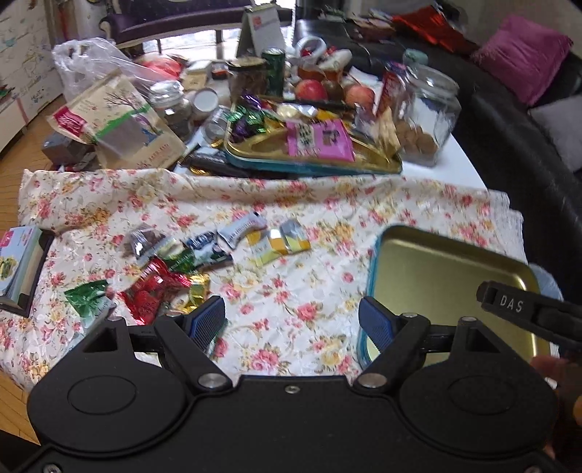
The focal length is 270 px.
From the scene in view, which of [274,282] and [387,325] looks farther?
[274,282]

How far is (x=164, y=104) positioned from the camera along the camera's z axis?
0.419 meters

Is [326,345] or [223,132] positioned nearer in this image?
[326,345]

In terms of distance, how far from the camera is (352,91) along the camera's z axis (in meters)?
0.559

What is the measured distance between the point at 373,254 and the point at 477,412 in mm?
302

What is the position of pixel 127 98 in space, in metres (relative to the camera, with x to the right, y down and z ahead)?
(-0.304, -0.253, 0.380)

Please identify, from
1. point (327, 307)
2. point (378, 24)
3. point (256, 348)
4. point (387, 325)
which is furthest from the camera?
point (378, 24)

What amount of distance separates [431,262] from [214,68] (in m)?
0.713

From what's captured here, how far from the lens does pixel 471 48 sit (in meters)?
1.118

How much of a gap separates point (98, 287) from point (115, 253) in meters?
0.073

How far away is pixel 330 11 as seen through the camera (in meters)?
1.490

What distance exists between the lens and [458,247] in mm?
359

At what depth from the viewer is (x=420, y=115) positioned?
0.435 metres

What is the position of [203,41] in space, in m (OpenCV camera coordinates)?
(-0.927, -2.017, 2.148)

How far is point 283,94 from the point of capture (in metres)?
0.590

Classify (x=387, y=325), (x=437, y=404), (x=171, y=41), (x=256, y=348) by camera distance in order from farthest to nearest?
1. (x=171, y=41)
2. (x=256, y=348)
3. (x=387, y=325)
4. (x=437, y=404)

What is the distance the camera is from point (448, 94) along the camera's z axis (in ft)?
1.281

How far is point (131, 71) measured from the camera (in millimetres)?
392

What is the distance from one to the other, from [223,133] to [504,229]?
0.576m

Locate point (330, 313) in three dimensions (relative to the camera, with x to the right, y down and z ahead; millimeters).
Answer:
(44, 90, 310)

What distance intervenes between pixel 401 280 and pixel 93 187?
468 mm

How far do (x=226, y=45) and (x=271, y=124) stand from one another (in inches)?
92.77

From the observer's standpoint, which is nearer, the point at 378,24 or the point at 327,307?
the point at 327,307
